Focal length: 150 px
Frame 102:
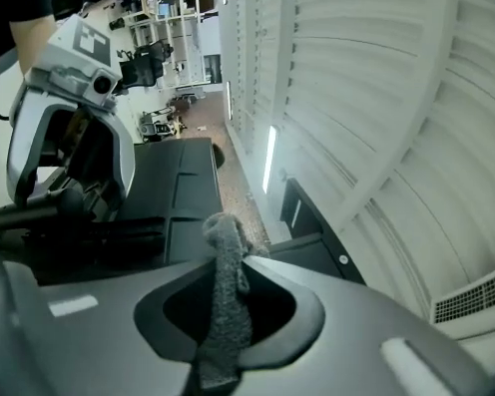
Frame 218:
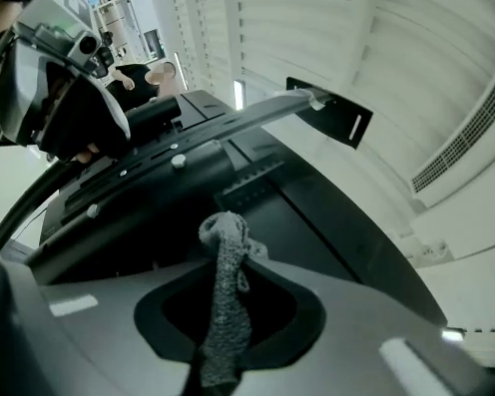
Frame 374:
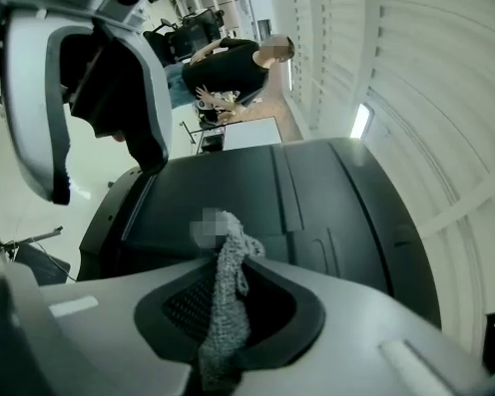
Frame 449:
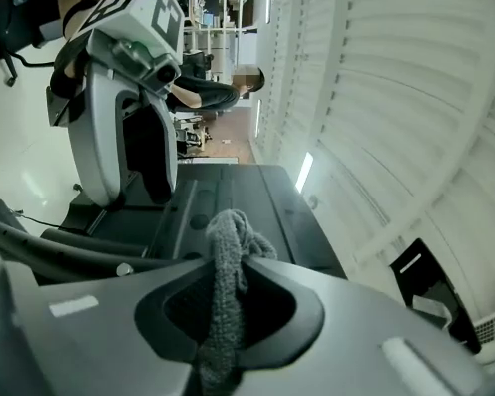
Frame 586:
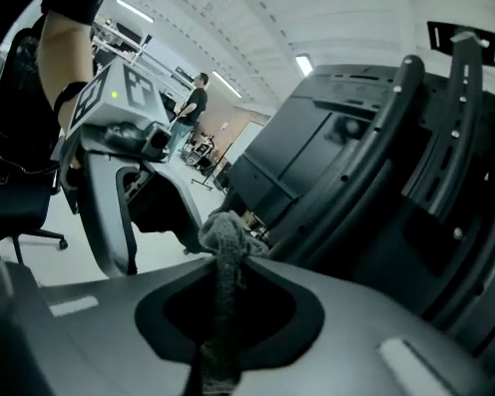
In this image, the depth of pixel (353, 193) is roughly nineteen centimetres.
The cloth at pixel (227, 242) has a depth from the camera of ten centimetres.
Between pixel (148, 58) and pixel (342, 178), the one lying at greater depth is pixel (148, 58).
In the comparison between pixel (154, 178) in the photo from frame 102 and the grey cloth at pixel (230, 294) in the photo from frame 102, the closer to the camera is the grey cloth at pixel (230, 294) in the photo from frame 102.
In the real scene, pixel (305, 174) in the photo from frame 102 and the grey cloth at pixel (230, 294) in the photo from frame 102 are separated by two hundred eleven centimetres, point to point.
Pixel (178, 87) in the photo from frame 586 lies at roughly three hundred fifty-eight centimetres from the camera.
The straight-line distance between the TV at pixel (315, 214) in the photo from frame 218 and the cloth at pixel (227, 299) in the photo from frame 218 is twenty-one centimetres.
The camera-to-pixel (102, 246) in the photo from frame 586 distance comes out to six centimetres.
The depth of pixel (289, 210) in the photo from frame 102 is twenty-five centimetres.
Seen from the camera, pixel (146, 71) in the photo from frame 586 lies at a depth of two hundred eighty-four centimetres.
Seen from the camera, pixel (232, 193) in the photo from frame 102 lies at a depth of three hundred thirty-five centimetres.
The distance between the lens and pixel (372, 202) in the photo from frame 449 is one hundred thirty-three centimetres.
